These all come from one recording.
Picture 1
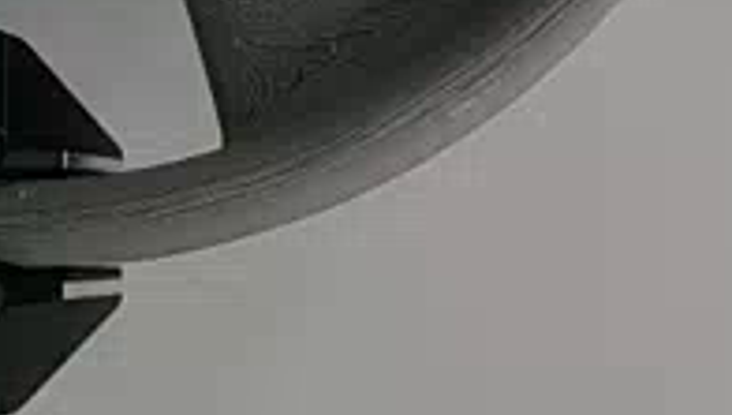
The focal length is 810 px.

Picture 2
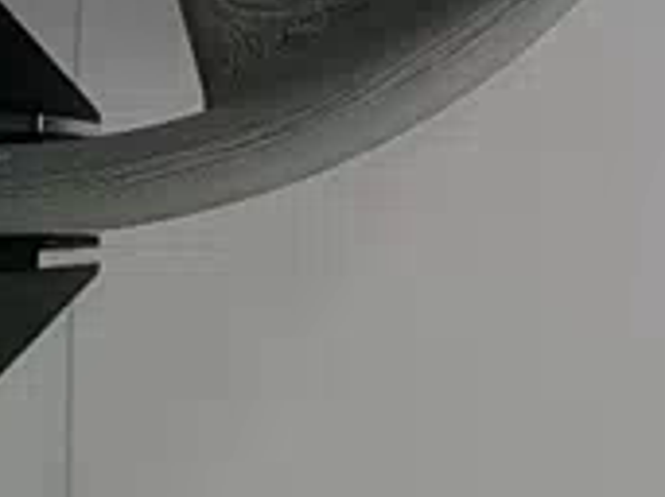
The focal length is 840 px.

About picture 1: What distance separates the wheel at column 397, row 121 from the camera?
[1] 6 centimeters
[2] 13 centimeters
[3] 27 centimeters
2

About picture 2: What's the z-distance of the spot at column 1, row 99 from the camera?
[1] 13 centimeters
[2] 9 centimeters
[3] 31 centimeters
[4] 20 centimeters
1

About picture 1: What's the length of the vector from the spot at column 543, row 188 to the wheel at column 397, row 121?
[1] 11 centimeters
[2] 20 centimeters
2

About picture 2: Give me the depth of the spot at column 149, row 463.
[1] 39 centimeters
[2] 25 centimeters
1

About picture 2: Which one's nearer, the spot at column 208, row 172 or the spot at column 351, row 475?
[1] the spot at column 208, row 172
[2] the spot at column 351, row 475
1

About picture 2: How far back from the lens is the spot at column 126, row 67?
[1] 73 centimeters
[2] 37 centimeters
2

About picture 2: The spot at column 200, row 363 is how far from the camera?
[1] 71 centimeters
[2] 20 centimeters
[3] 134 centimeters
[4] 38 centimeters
4

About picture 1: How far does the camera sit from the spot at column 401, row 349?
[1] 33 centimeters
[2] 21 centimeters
1

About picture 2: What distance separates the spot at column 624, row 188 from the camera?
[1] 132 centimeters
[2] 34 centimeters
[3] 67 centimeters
2

